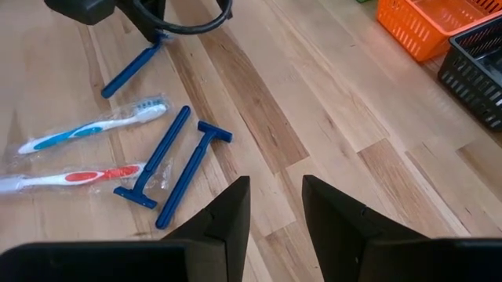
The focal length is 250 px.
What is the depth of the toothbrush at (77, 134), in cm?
27.2
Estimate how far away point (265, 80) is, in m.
0.31
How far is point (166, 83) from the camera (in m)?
0.31
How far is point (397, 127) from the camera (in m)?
0.27
